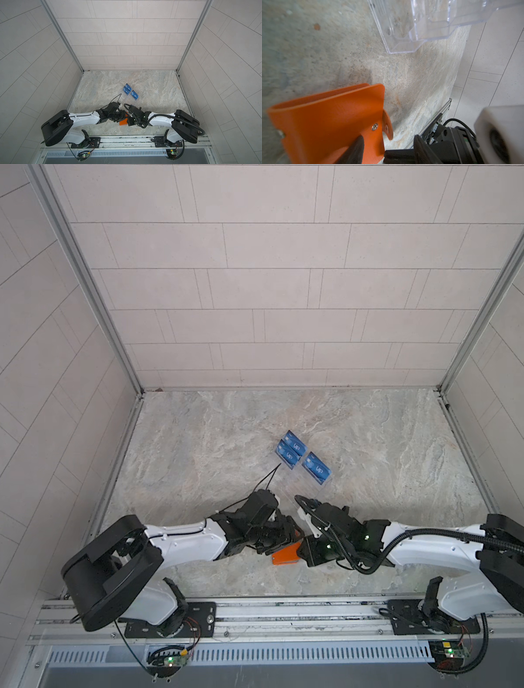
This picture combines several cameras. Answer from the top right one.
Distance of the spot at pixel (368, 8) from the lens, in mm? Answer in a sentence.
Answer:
In this image, the depth of the spot at pixel (368, 8) is roughly 79 millimetres.
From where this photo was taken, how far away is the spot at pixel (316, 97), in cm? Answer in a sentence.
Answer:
Along the camera's viewing axis, the spot at pixel (316, 97) is 6.6 centimetres out.
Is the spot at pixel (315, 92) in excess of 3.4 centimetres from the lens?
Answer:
Yes
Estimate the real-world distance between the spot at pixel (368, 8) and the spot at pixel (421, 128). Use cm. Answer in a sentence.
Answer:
The direct distance between the spot at pixel (368, 8) and the spot at pixel (421, 128) works out to 30.1 centimetres.
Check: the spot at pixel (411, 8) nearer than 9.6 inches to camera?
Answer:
Yes
